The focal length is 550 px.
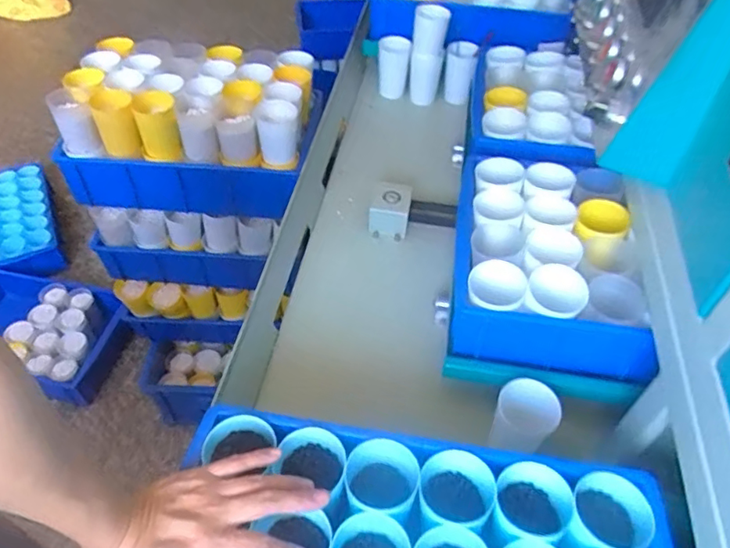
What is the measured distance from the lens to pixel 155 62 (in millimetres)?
960

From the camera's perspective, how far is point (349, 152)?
4.372 ft

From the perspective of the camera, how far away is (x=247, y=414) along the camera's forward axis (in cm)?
50.3

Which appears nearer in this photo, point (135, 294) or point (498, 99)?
point (498, 99)

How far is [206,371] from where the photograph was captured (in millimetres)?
1230

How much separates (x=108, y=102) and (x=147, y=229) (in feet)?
0.732

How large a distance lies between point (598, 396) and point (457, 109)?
0.706 metres

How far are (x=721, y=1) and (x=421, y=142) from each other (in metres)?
0.780

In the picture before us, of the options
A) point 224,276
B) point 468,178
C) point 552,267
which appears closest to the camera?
point 552,267

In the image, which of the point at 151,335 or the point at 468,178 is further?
the point at 151,335

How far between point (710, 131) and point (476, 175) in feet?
0.938

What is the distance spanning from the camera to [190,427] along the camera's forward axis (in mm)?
1236

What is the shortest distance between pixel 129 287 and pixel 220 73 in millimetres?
449

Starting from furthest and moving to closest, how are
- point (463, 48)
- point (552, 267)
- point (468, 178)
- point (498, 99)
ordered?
1. point (463, 48)
2. point (498, 99)
3. point (468, 178)
4. point (552, 267)

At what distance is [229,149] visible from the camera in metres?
0.869

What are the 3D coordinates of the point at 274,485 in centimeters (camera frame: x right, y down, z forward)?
(-7.3, 17.1, 44.6)

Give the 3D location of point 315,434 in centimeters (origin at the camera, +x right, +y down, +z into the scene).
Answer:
(-4.5, 14.6, 50.1)

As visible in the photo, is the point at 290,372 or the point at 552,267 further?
the point at 290,372

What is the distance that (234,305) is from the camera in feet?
3.612

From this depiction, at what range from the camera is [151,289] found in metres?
1.085

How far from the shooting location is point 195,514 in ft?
1.373

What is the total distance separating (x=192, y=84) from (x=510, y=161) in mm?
535

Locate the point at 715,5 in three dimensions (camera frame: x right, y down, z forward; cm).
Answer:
(28.5, -21.8, 44.8)
